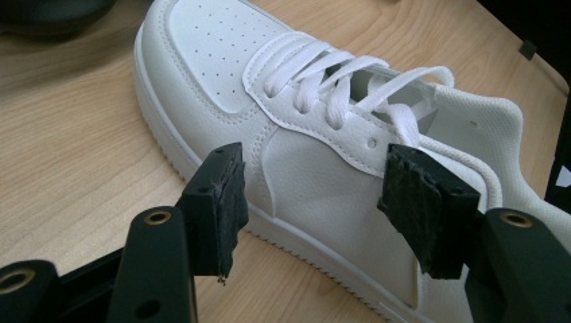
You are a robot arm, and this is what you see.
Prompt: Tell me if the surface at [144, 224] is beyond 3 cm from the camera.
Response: Yes

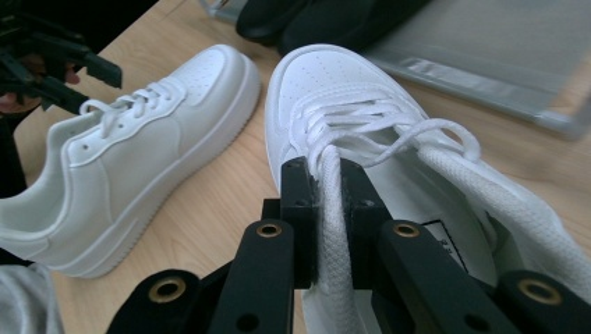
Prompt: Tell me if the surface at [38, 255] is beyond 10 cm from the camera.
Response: Yes

